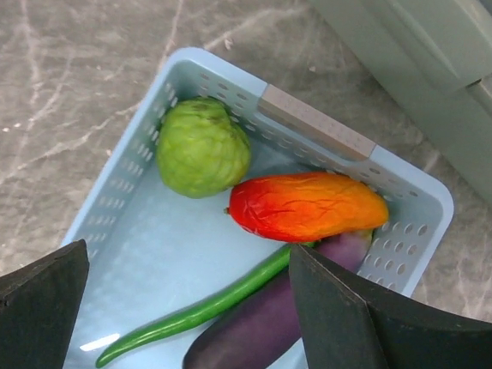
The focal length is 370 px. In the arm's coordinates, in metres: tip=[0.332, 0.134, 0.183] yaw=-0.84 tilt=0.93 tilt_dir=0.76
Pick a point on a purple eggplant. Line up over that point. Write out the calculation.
Purple eggplant: at (250, 336)
Going straight down, the gripper lands at: (204, 237)
Error right in the picture ≈ 0.035 m
Error up in the picture ≈ -0.072 m
Picture right, in the arm's axes = (cos(yaw), sin(yaw)) = (cos(-0.84), sin(-0.84)) = (0.667, -0.745)
Picture up, in the arm's axes = (-sin(yaw), cos(yaw)) = (0.745, 0.667)
Move = error right * picture right + error up * picture up = 0.035 * (0.667, -0.745) + (-0.072) * (0.745, 0.667) = (-0.030, -0.074) m
Goal = tip + move = (0.332, 0.134) + (-0.030, -0.074) = (0.302, 0.060) m
Distance to move = sqrt((-0.030)^2 + (-0.074)^2) = 0.080 m
Lined up to begin with (within 0.02 m)? 0.080 >= 0.02, so no
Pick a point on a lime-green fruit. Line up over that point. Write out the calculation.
Lime-green fruit: at (202, 149)
Going straight down, the gripper lands at: (204, 237)
Error right in the picture ≈ 0.001 m
Error up in the picture ≈ 0.061 m
Picture right, in the arm's axes = (cos(yaw), sin(yaw)) = (cos(-0.84), sin(-0.84)) = (0.667, -0.745)
Picture up, in the arm's axes = (-sin(yaw), cos(yaw)) = (0.745, 0.667)
Move = error right * picture right + error up * picture up = 0.001 * (0.667, -0.745) + 0.061 * (0.745, 0.667) = (0.046, 0.040) m
Goal = tip + move = (0.332, 0.134) + (0.046, 0.040) = (0.378, 0.174) m
Distance to move = sqrt(0.046^2 + 0.040^2) = 0.061 m
Lined up to begin with (within 0.02 m)? 0.061 >= 0.02, so no
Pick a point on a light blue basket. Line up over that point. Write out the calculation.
Light blue basket: at (170, 249)
Going straight down, the gripper lands at: (204, 237)
Error right in the picture ≈ -0.029 m
Error up in the picture ≈ -0.010 m
Picture right, in the arm's axes = (cos(yaw), sin(yaw)) = (cos(-0.84), sin(-0.84)) = (0.667, -0.745)
Picture up, in the arm's axes = (-sin(yaw), cos(yaw)) = (0.745, 0.667)
Move = error right * picture right + error up * picture up = -0.029 * (0.667, -0.745) + (-0.010) * (0.745, 0.667) = (-0.027, 0.015) m
Goal = tip + move = (0.332, 0.134) + (-0.027, 0.015) = (0.305, 0.149) m
Distance to move = sqrt((-0.027)^2 + 0.015^2) = 0.031 m
Lined up to begin with (within 0.02 m)? 0.031 >= 0.02, so no
